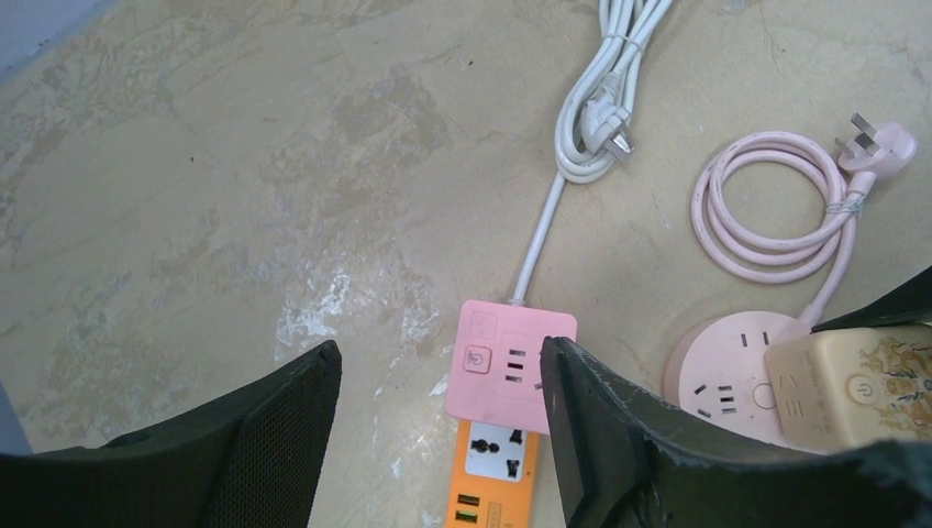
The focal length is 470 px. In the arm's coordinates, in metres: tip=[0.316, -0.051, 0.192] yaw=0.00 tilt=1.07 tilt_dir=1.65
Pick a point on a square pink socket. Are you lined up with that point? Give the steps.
Square pink socket: pixel (494, 391)
Where the gripper would land if it went straight down: (480, 356)
Error right in the picture ≈ 0.006 m
Error up in the picture ≈ -0.017 m
Picture right, in the arm's axes = (cos(yaw), sin(yaw)) = (cos(0.00), sin(0.00)) = (1.000, 0.000)
Picture up, in the arm's axes = (-sin(yaw), cos(yaw)) = (0.000, 1.000)
Move = error right × picture right + error up × picture up = 0.006 × (1.000, 0.000) + (-0.017) × (0.000, 1.000) = (0.006, -0.017) m
New position = tip + move = (0.316, -0.051) + (0.006, -0.017) = (0.322, -0.068) m
Length of the move = √(0.006² + (-0.017)²) = 0.018 m
Lined up (within 0.02 m)? 0.018 < 0.02, so yes
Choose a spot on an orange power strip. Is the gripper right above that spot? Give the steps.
Orange power strip: pixel (490, 501)
Where the gripper would land if it went straight down: (480, 356)
Error right in the picture ≈ -0.001 m
Error up in the picture ≈ -0.081 m
Picture right, in the arm's axes = (cos(yaw), sin(yaw)) = (cos(0.00), sin(0.00)) = (1.000, 0.000)
Picture up, in the arm's axes = (-sin(yaw), cos(yaw)) = (0.000, 1.000)
Move = error right × picture right + error up × picture up = -0.001 × (1.000, 0.000) + (-0.081) × (0.000, 1.000) = (-0.001, -0.081) m
New position = tip + move = (0.316, -0.051) + (-0.001, -0.081) = (0.315, -0.132) m
Length of the move = √((-0.001)² + (-0.081)²) = 0.081 m
Lined up (within 0.02 m)? 0.081 ≥ 0.02, so no
